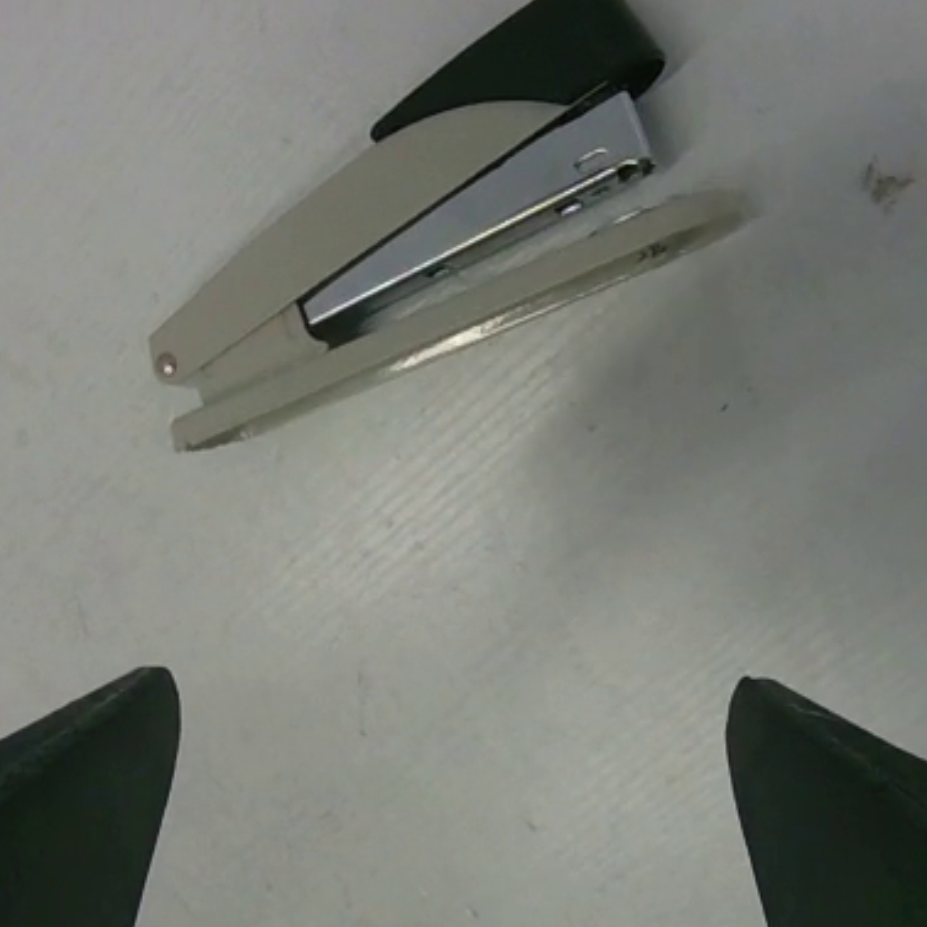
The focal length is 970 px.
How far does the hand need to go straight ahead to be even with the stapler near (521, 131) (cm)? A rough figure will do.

13 centimetres

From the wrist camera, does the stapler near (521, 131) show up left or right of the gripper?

Right

